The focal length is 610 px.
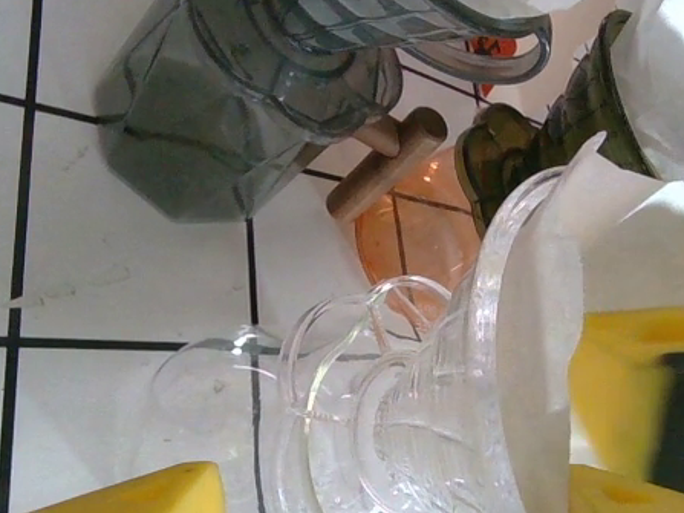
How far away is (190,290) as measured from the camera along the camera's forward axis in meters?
0.274

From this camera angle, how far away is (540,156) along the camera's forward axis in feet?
0.858

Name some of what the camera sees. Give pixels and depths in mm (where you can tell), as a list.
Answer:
- filter (577,284): 91 mm
- dripper (409,452)

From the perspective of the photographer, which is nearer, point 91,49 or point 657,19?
point 657,19

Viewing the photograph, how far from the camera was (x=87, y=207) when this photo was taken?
0.850ft

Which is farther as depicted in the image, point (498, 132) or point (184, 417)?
point (498, 132)

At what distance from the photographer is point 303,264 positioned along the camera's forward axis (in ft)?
1.034

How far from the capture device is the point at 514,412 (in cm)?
8.5

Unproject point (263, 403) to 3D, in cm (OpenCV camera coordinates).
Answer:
(-3.5, 6.7, 27.7)

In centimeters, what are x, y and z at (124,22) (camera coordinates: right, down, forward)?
(-10.4, -11.3, 29.8)

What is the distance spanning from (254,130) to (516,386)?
6.21 inches

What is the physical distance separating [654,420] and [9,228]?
0.756 feet

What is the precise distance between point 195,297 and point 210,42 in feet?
0.389

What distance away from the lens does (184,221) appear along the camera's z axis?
28.1 cm

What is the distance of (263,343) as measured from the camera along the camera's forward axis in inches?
11.29

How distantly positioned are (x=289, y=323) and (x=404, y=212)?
4.42 inches

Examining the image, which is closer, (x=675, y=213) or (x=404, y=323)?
(x=675, y=213)

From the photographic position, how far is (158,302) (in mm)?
263
